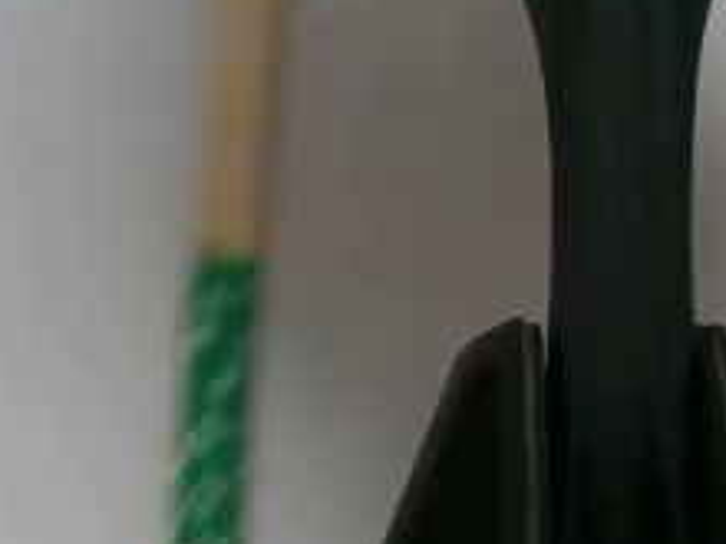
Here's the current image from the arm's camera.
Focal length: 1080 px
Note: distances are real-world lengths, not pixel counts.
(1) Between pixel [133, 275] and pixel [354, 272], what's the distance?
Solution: 4 cm or so.
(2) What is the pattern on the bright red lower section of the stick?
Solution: The lower section is green, not red, with pale markings
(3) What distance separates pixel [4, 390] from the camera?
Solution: That's 22 cm.
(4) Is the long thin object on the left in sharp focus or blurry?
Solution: Blurry
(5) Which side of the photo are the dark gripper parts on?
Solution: The right side
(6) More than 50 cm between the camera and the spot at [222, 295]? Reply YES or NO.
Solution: NO
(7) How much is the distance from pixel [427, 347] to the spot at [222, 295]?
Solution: 4 cm
